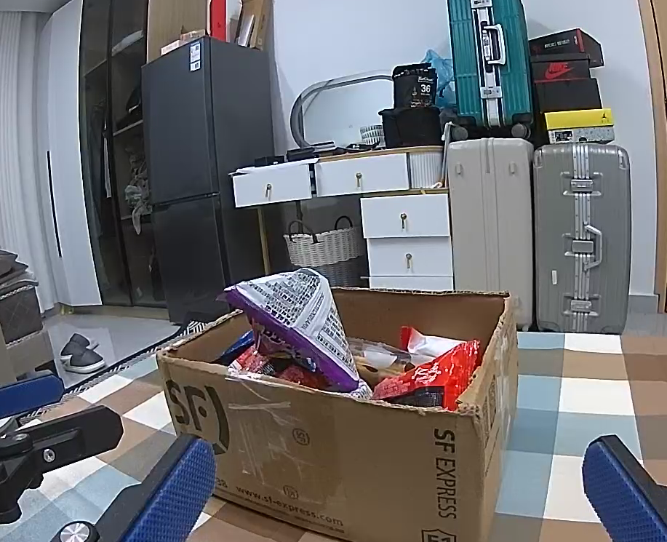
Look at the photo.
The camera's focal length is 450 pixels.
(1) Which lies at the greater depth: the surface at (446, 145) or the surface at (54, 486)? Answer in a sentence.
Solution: Looking at the surface at (446, 145) and the surface at (54, 486), the one further back is the surface at (446, 145).
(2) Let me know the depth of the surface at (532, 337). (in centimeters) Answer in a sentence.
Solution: The depth of the surface at (532, 337) is 48.1cm.
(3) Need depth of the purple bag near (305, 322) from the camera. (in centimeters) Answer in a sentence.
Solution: The distance from the camera to the purple bag near (305, 322) is 24.8cm.
